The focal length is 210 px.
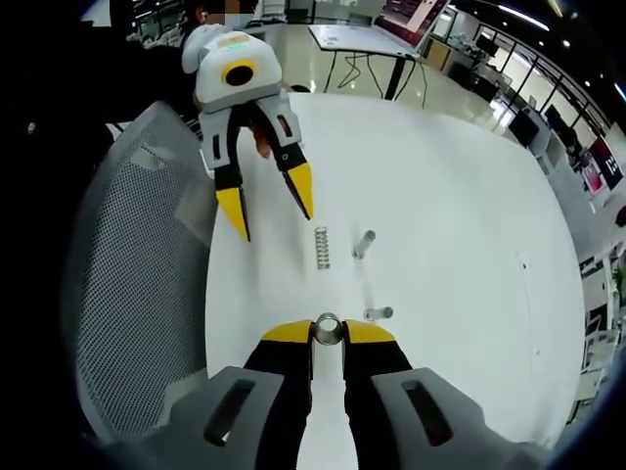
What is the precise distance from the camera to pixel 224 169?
0.524ft

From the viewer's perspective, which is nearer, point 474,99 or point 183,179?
point 183,179

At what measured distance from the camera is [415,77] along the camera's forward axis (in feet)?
8.095

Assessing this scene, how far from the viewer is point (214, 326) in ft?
0.692

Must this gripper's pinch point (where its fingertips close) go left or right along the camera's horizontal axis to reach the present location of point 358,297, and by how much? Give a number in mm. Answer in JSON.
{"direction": "right", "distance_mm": 42}

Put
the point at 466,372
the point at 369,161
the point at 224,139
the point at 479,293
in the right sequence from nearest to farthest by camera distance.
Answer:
the point at 224,139
the point at 466,372
the point at 479,293
the point at 369,161

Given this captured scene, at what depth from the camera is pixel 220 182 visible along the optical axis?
0.160m

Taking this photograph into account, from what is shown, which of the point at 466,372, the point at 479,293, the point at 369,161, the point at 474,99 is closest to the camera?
the point at 466,372

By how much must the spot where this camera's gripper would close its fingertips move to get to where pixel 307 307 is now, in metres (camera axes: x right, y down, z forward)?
(-0.020, 0.028, 0.108)

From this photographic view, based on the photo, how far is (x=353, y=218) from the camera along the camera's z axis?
0.958 ft

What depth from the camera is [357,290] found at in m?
0.247

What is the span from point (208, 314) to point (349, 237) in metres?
0.212

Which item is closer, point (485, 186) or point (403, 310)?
point (403, 310)

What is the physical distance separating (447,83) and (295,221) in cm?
460.6

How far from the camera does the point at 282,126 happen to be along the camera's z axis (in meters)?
0.171

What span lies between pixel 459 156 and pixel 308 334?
50.8 centimetres

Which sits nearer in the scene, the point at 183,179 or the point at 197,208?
the point at 183,179

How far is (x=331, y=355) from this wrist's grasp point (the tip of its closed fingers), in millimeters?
117

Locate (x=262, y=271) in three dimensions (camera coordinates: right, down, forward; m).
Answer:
(-0.073, 0.050, 0.248)

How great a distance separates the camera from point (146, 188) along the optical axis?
0.600 ft

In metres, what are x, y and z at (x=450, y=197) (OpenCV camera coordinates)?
(0.242, -0.065, 0.331)

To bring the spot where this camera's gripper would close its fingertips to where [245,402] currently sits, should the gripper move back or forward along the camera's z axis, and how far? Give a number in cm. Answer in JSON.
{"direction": "back", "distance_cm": 8.3}

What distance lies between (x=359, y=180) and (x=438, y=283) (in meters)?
0.201

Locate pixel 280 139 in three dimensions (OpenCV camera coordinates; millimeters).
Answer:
(-37, -83, 172)

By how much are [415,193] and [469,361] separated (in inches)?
11.54

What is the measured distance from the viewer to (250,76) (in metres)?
0.123

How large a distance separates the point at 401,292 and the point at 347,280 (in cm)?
7.4
